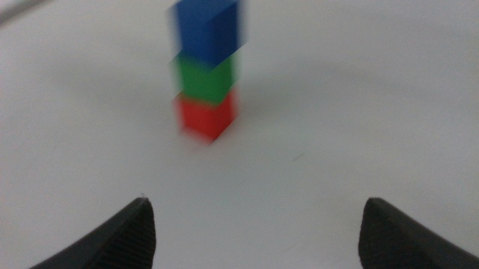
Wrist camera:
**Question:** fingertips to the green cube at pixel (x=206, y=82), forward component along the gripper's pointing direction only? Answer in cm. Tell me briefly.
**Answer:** Roughly 24.4 centimeters.

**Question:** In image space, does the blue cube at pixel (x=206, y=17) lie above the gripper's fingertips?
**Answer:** Yes.

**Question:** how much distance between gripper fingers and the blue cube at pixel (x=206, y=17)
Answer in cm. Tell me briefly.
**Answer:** About 23.6 centimeters.

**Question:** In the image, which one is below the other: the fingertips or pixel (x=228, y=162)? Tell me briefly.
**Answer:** In the image, the fingertips are below pixel (x=228, y=162).

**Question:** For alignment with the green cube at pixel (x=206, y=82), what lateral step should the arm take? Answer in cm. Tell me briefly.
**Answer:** 4.1 centimeters to the left or so.

